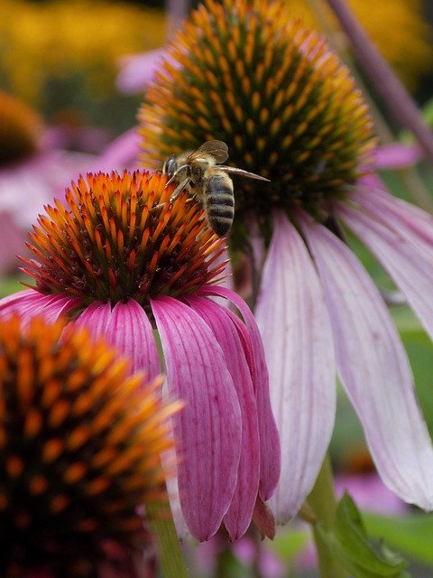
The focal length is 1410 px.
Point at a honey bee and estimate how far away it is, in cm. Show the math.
Pixel: (207, 181)
Edges: (187, 151), (232, 223)
Apparent size = √((232 − 187)² + (223 − 151)²) = 85 px
Real size ≈ 1.5 cm
Distance from the camera = focal length × real size ÷ apparent size = 1410 × 1.5 ÷ 85 = 24.9 cm
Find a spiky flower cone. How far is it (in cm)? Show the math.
Pixel: (122, 241)
Edges: (30, 245), (221, 241)
Apparent size = √((221 − 30)² + (245 − 241)²) = 191 px
Real size ≈ 3.1 cm
Distance from the camera = focal length × real size ÷ apparent size = 1410 × 3.1 ÷ 191 = 22.9 cm
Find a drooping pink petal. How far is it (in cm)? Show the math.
Pixel: (297, 362)
Edges: (280, 213), (294, 514)
Apparent size = √((294 − 280)² + (514 − 213)²) = 301 px
Real size ≈ 5.0 cm
Distance from the camera = focal length × real size ÷ apparent size = 1410 × 5.0 ÷ 301 = 23.4 cm
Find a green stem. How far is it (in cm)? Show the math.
Pixel: (326, 519)
Edges: (327, 454), (328, 577)
Apparent size = √((328 − 327)² + (577 − 454)²) = 123 px
Real size ≈ 2.1 cm
Distance from the camera = focal length × real size ÷ apparent size = 1410 × 2.1 ÷ 123 = 24.1 cm
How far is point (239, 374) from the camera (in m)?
0.214
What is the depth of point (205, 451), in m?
0.204
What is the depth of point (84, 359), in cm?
18.5
